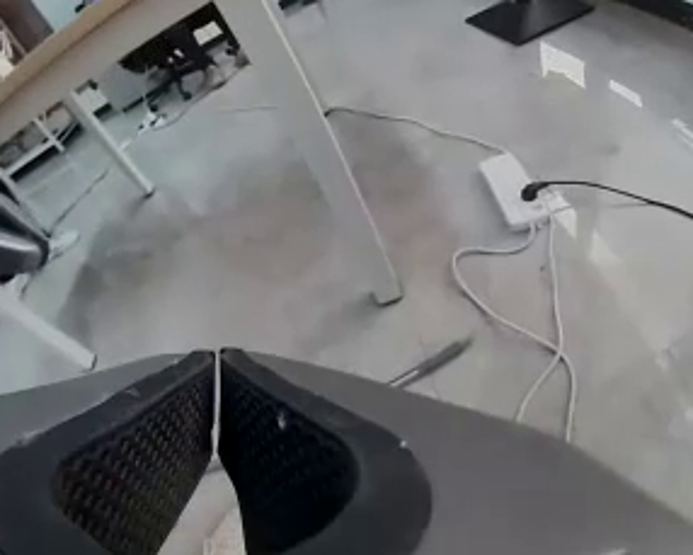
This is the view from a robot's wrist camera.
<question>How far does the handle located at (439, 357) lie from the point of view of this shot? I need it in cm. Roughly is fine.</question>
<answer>71 cm.</answer>
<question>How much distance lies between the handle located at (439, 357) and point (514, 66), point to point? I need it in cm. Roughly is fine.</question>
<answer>97 cm.</answer>
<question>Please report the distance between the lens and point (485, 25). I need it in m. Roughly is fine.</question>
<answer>1.27 m.</answer>
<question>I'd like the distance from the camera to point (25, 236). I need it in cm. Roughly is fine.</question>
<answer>20 cm.</answer>
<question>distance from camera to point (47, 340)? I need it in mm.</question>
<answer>758 mm.</answer>
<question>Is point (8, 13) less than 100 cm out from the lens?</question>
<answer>No.</answer>
